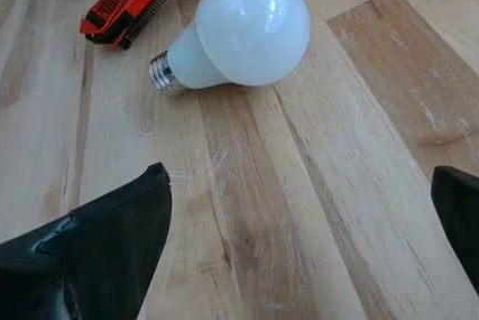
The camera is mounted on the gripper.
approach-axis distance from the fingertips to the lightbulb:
7 cm.
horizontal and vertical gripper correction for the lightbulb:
Left: 2 cm, up: 3 cm.
